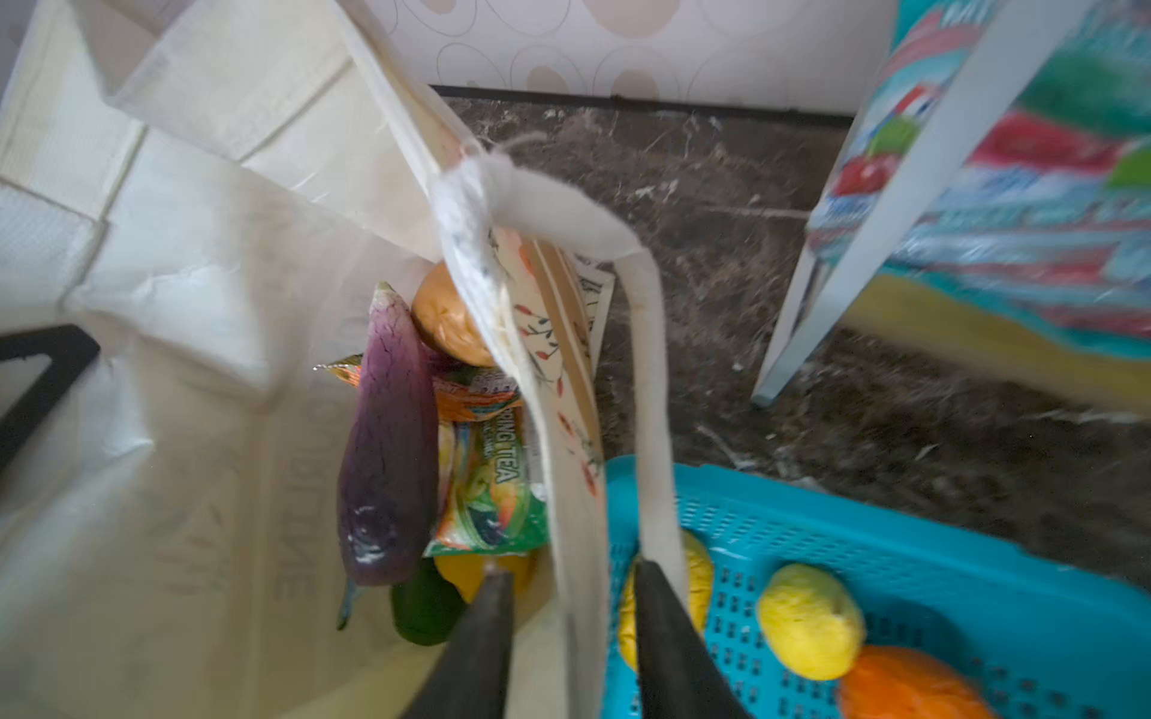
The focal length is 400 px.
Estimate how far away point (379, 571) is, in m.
0.158
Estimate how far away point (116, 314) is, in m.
0.201
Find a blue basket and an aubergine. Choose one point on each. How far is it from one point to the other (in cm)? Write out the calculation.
Blue basket: at (1045, 630), depth ≈ 20.1 cm
Aubergine: at (389, 473), depth ≈ 16.5 cm
Gap in the image plane ≈ 32.3 cm
Depth gap = 20.1 - 16.5 = 3.6 cm
Total distance = √(gap in the image plane² + depth gap²) = √(32.3² + 3.6²) = 32.5 cm
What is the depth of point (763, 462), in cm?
30.8
